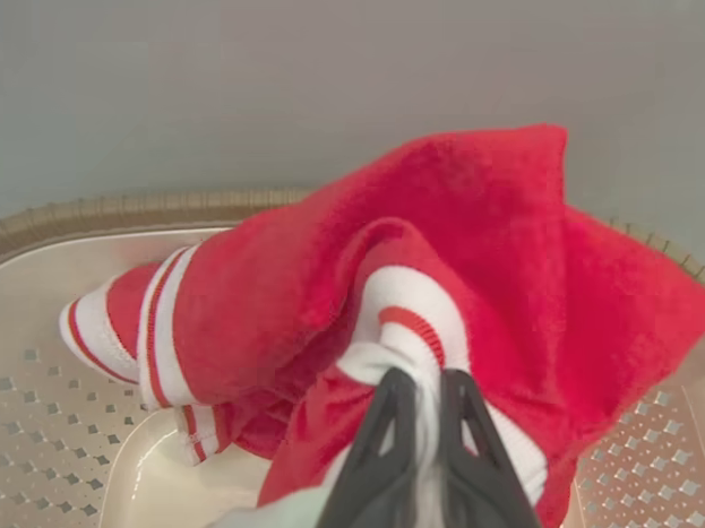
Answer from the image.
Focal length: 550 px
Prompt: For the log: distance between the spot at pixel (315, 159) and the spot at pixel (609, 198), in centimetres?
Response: 11.7 cm

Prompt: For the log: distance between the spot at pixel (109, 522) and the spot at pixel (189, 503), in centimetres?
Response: 3.4 cm

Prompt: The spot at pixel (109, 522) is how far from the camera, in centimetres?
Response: 25.1 cm

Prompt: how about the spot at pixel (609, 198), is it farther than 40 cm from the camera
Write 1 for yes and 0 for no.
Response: 0

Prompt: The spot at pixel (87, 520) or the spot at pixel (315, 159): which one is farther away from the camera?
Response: the spot at pixel (87, 520)

